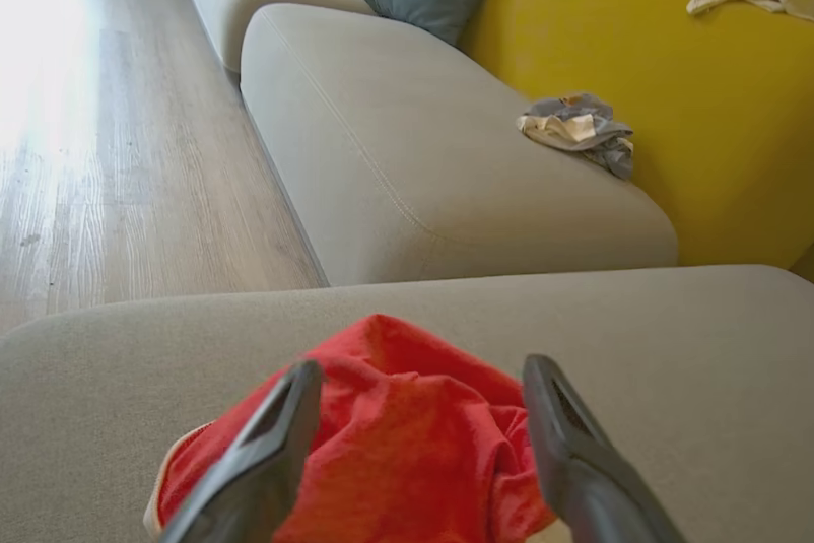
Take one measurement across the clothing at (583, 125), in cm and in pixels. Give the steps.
Actual span ~ 18.1 cm
Edges: (533, 104), (632, 147)
Apparent span = sqrt((632 - 533)**2 + (147 - 104)**2) = 108 px
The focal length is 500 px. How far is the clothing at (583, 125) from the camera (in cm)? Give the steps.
Depth = focal length * actual span / apparent span = 500 * 18.1 / 108 = 83.8 cm
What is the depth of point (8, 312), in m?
0.771
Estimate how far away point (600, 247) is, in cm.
72.3
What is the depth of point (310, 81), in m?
0.917
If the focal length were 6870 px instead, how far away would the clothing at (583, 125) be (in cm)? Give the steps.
Depth = focal length * actual span / apparent span = 6870 * 18.1 / 108 = 1151.4 cm
